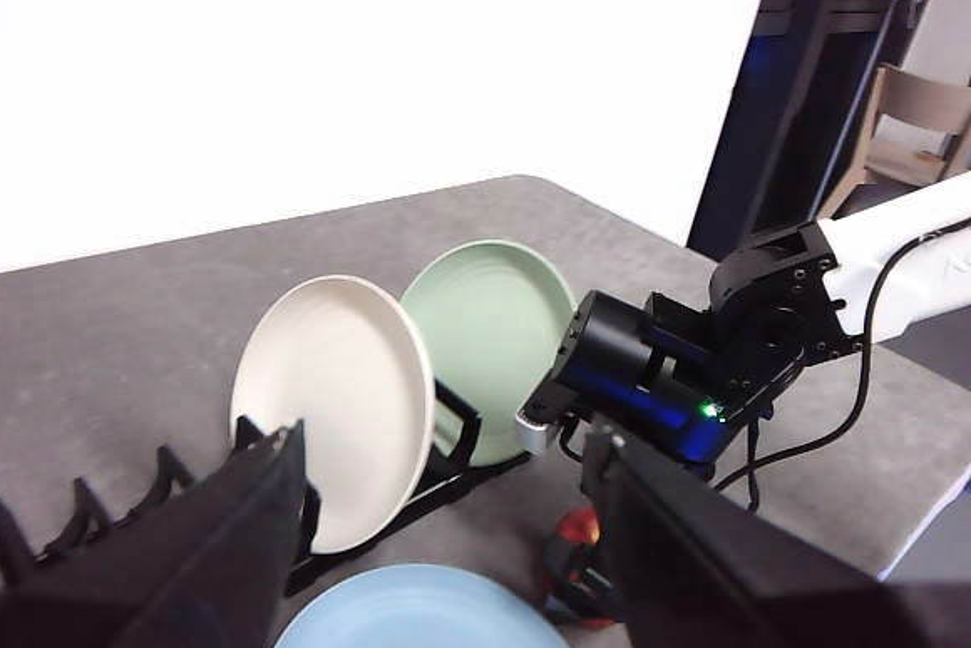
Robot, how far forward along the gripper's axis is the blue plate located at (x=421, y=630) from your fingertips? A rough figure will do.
12 in.
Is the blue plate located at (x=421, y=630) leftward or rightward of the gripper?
Left.
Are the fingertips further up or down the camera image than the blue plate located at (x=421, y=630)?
Up.
